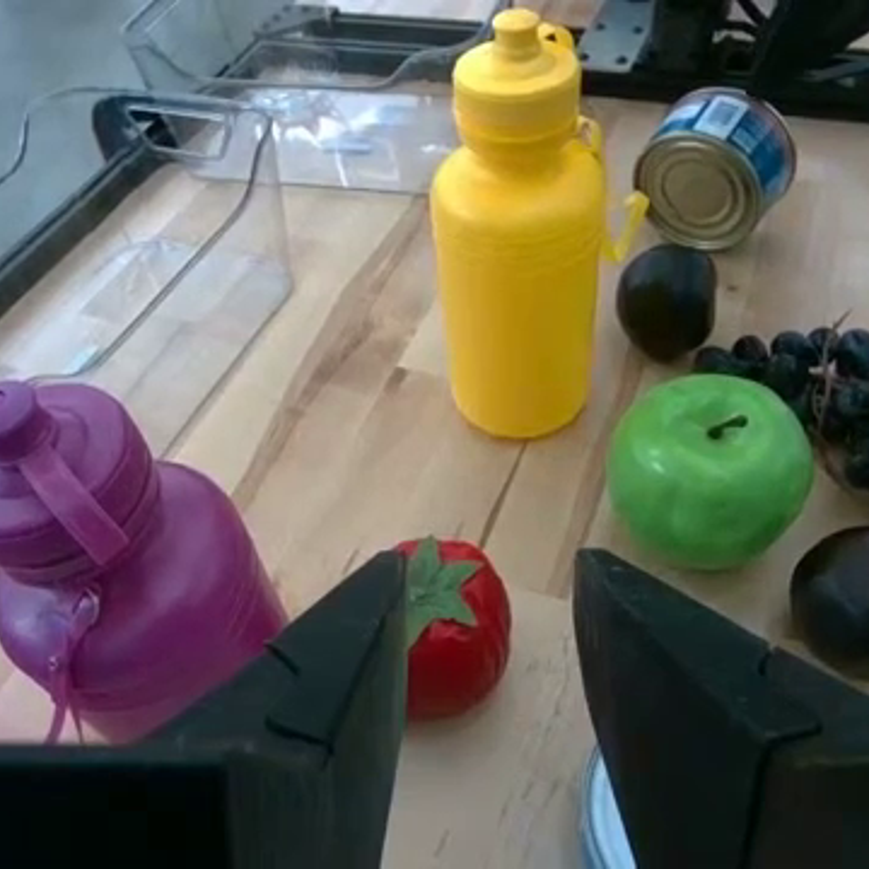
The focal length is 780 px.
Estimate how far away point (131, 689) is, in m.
0.200
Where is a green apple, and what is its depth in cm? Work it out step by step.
Pixel: (706, 471)
Edge pixels: (633, 541), (778, 396)
Size in the image = √((778 - 633)² + (541 - 396)²) = 205 px
Real size ≈ 8.1 cm
Depth = focal length · real size / size in the image = 780 · 8.1 / 205 = 30.8 cm
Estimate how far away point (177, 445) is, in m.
0.424
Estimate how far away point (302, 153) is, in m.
0.599
